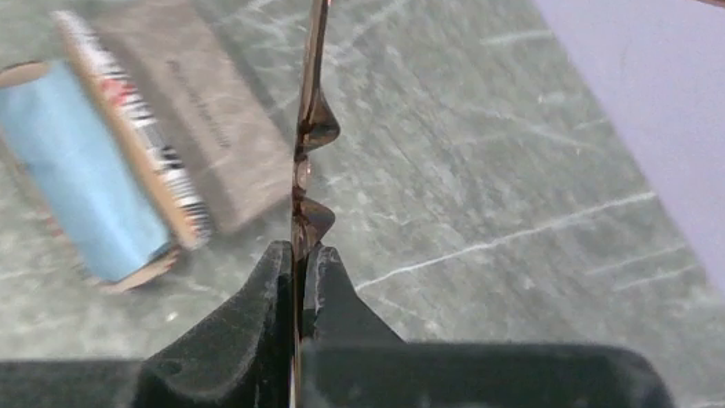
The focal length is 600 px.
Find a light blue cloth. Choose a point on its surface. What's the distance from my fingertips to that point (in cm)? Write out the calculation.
Where the fingertips would meet: pixel (307, 261), depth ≈ 14.9 cm
Light blue cloth: pixel (54, 130), depth ≈ 37.6 cm
Forward = object depth − fingertip depth = 37.6 − 14.9 = 22.7 cm
Right of the fingertips ≈ -16.9 cm
Down from the fingertips ≈ -5.4 cm
Straight-line distance = √(forward² + right² + down²) = √(22.7² + (-16.9)² + (-5.4)²) = 28.8 cm
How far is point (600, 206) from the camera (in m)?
0.46
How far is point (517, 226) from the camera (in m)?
0.44
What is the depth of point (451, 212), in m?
0.43
